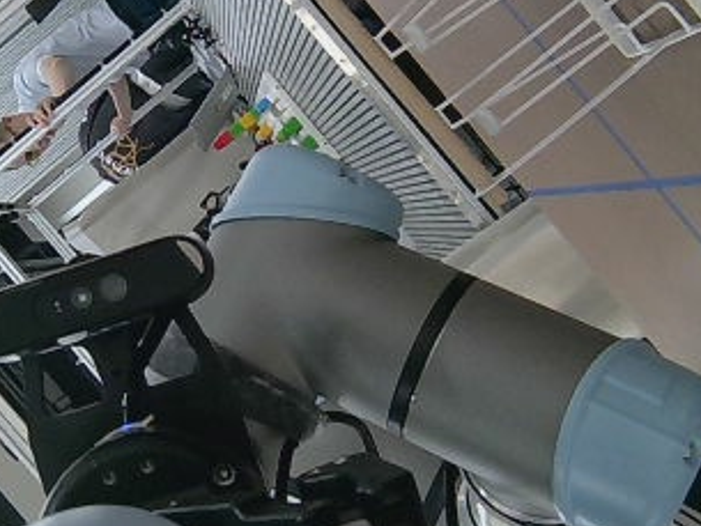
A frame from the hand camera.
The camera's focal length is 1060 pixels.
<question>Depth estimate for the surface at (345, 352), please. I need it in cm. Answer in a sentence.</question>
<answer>Measured from the camera, the surface at (345, 352) is 43.7 cm away.</answer>
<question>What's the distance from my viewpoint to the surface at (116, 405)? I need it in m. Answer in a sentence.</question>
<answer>The surface at (116, 405) lies at roughly 0.359 m from the camera.</answer>
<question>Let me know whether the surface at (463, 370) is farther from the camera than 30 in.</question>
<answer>nope</answer>
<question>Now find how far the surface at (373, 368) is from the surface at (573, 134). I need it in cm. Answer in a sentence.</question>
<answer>The direct distance between the surface at (573, 134) and the surface at (373, 368) works out to 71.2 cm.</answer>
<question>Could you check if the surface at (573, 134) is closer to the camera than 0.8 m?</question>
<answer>nope</answer>
